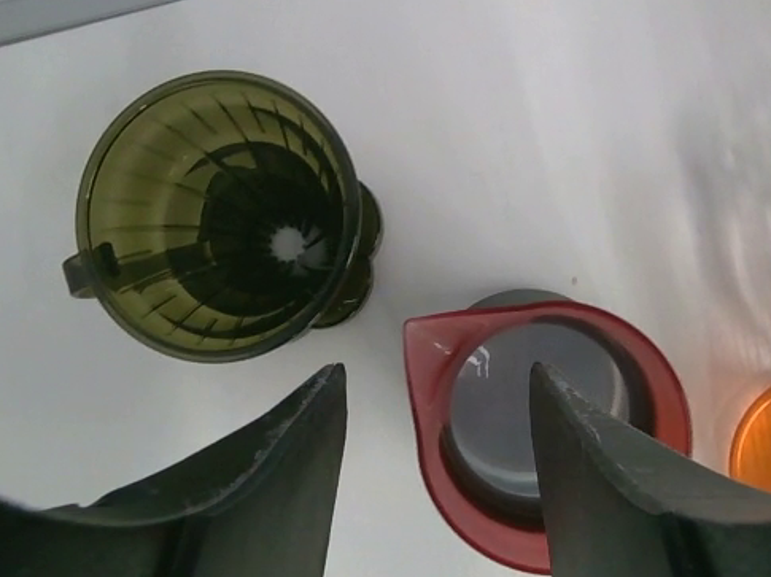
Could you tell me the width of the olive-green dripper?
around 4.8 in
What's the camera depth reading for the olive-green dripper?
around 11.0 in
